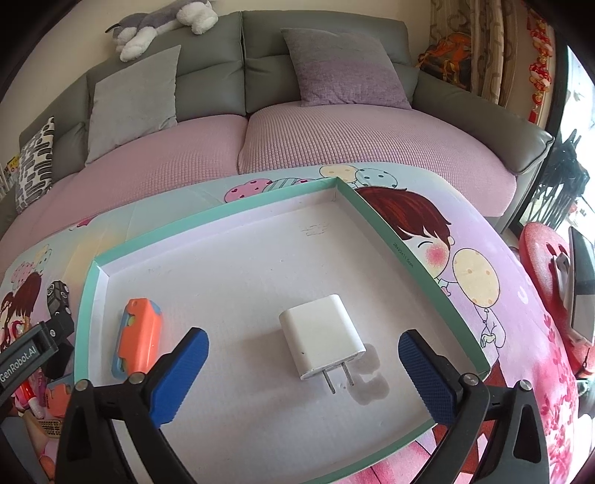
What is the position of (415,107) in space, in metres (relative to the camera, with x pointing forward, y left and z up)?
(0.723, -0.488, 0.665)

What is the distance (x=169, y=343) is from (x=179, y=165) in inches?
14.16

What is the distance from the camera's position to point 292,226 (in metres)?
0.23

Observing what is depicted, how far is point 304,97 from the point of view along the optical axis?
1.865 feet

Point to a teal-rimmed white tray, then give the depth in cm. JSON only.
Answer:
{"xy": [387, 238], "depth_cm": 18.6}

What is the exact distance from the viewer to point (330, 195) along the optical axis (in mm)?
241

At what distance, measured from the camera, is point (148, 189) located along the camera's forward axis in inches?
13.02

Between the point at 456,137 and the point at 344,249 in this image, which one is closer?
the point at 344,249

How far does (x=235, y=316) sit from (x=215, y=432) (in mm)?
89

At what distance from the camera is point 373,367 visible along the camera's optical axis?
0.14 m

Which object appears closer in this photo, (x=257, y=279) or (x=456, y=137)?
(x=257, y=279)

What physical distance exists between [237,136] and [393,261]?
539mm

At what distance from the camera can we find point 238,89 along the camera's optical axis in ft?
2.13

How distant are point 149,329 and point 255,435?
0.11 metres

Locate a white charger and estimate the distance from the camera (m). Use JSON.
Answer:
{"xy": [322, 335], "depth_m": 0.128}

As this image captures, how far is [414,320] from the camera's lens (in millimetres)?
156

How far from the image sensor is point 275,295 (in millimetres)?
177

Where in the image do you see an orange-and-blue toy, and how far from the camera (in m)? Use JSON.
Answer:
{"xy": [138, 337], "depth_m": 0.130}

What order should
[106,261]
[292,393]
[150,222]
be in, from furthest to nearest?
1. [150,222]
2. [106,261]
3. [292,393]

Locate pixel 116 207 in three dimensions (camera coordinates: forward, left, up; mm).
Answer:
(313, 342, 104)

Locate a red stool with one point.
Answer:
(547,261)
